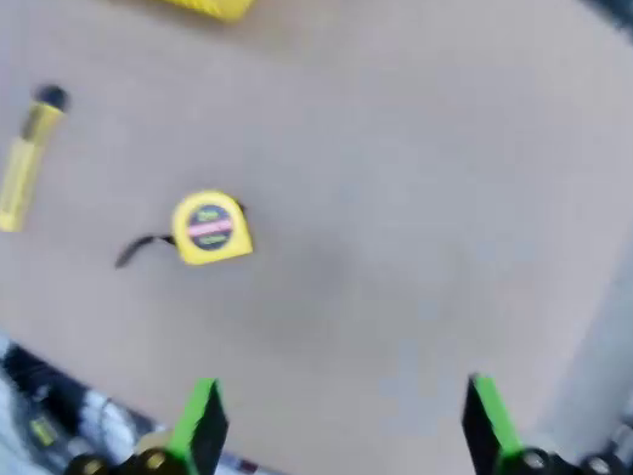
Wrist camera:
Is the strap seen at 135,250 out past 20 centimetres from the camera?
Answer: Yes
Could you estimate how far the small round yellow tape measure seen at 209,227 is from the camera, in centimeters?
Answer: Approximately 35.7 centimetres.
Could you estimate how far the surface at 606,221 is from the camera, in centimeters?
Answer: 39.9 centimetres or so.
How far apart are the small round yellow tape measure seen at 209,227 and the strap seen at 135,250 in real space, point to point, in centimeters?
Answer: Close to 8.0 centimetres.
